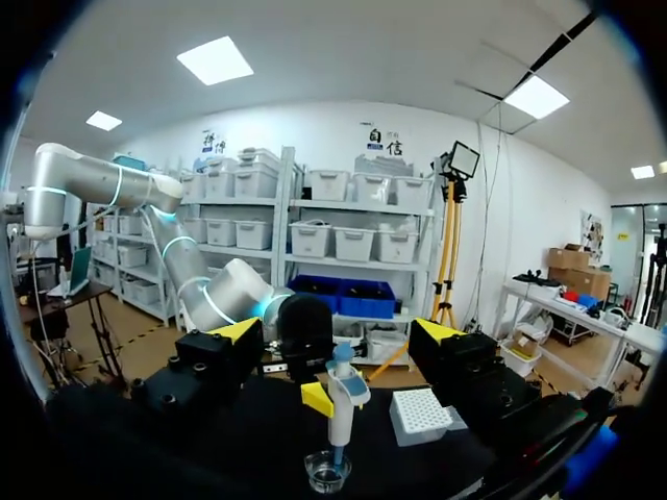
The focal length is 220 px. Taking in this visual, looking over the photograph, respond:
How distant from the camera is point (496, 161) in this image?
1980 millimetres

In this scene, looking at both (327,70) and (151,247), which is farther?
(151,247)

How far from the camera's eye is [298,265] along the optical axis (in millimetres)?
2171

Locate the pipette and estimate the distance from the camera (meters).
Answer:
[343, 400], 0.152 meters

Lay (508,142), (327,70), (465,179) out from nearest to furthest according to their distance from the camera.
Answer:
(465,179) → (327,70) → (508,142)

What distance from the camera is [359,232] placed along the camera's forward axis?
1.487m

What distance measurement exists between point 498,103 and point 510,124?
0.506 m

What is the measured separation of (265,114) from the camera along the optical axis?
83.63 inches

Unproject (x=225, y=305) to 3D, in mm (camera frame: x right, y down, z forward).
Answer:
(-197, 109, 339)

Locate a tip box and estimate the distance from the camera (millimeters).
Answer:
(422,414), 319 millimeters

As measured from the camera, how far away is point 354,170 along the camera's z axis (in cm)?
208.4

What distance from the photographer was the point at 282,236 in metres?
1.626

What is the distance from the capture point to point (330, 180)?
5.132ft

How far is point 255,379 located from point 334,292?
1351mm

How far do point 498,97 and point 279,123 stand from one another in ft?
7.789

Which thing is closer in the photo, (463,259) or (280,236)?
(280,236)

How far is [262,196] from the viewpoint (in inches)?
68.36

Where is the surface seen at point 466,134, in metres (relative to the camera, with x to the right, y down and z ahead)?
(1.485, -1.258, 2.006)

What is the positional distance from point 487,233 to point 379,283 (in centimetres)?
136.4
